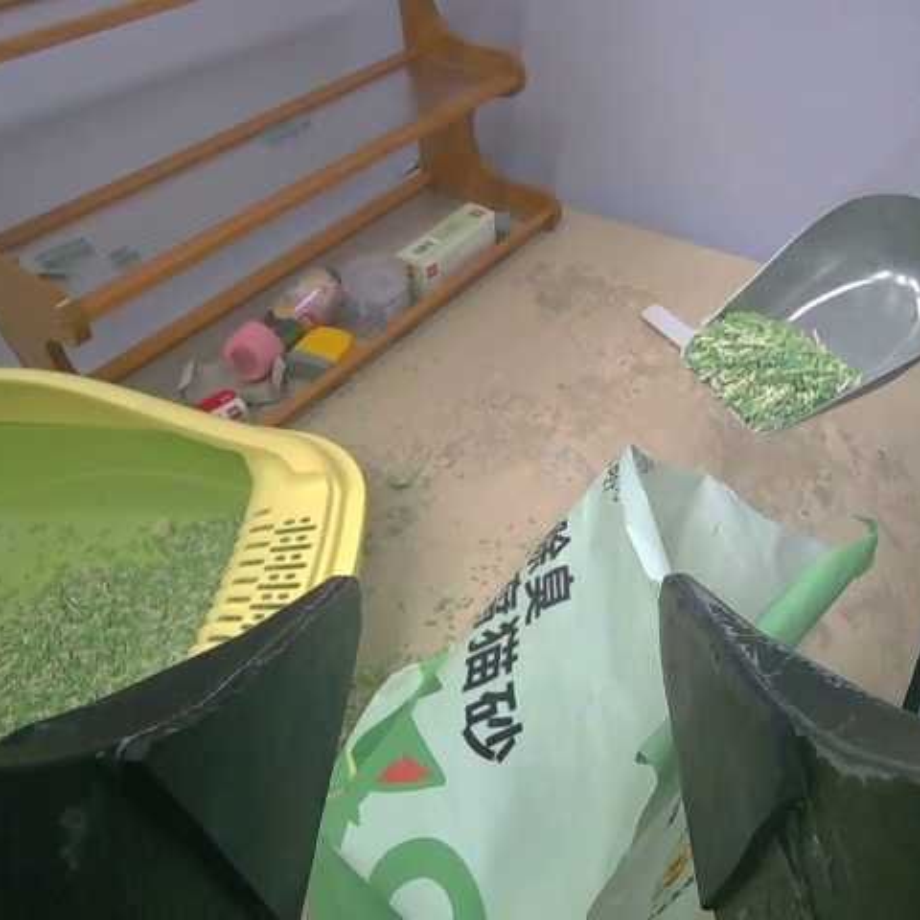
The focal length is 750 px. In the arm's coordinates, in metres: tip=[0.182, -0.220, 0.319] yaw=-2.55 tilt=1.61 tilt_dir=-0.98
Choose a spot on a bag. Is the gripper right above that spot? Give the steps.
Bag: at (505, 781)
Spot straight below the gripper: (535, 831)
Error right in the picture ≈ -0.011 m
Error up in the picture ≈ 0.018 m
Picture right, in the arm's axes = (cos(yaw), sin(yaw)) = (cos(-2.55), sin(-2.55)) = (-0.830, -0.558)
Picture up, in the arm's axes = (-sin(yaw), cos(yaw)) = (0.558, -0.830)
Move = error right · picture right + error up · picture up = -0.011 · (-0.830, -0.558) + 0.018 · (0.558, -0.830) = (0.019, -0.009) m
Goal = tip + move = (0.182, -0.220) + (0.019, -0.009) = (0.201, -0.229) m
Distance to move = √(0.019² + (-0.009)²) = 0.021 m
Lined up (within 0.02 m)? 0.021 ≥ 0.02, so no
